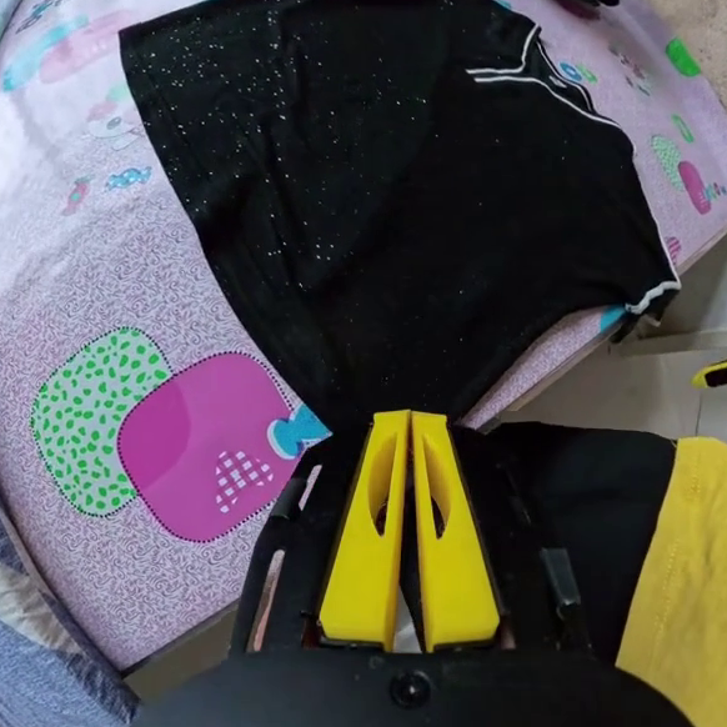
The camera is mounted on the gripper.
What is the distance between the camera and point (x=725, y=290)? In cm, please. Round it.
71
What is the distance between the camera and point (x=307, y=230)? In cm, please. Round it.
31
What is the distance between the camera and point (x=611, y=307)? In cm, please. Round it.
37
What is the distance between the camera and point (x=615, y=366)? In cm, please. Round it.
111
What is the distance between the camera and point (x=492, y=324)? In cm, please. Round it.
32
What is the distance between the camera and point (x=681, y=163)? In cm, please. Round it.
47
